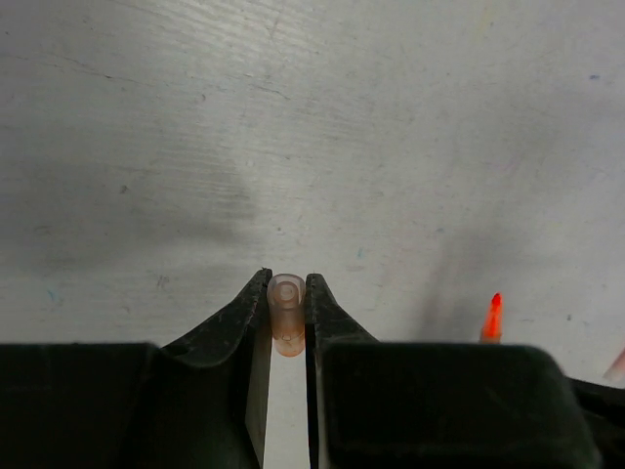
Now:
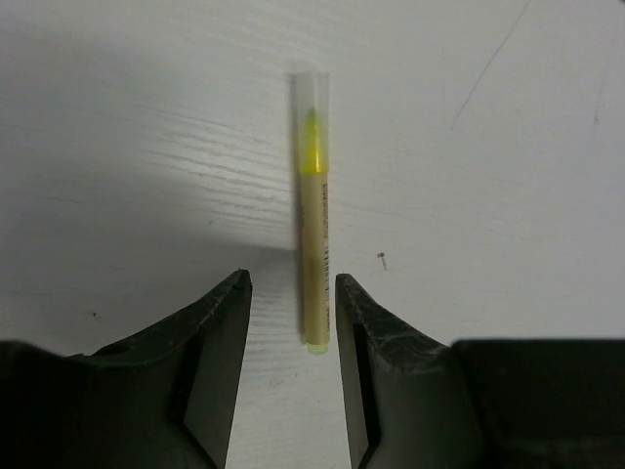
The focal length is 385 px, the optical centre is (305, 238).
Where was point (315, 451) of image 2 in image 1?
out of view
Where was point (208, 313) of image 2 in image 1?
on the gripper
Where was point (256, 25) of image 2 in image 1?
out of view
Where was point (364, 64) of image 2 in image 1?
out of view
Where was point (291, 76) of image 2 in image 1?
out of view
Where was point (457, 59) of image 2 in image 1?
out of view
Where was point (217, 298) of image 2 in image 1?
on the gripper
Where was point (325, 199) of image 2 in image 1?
out of view
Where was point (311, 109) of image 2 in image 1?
out of view
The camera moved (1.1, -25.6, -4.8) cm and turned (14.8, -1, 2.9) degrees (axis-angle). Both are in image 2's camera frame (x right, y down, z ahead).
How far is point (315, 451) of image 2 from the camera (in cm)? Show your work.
Same point in image 1: out of view, so can't triangulate
Estimated depth ~ 19.4 cm
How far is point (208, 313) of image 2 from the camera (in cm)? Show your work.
Same point in image 1: it moves with the camera, so can't triangulate
Estimated depth ~ 10.0 cm
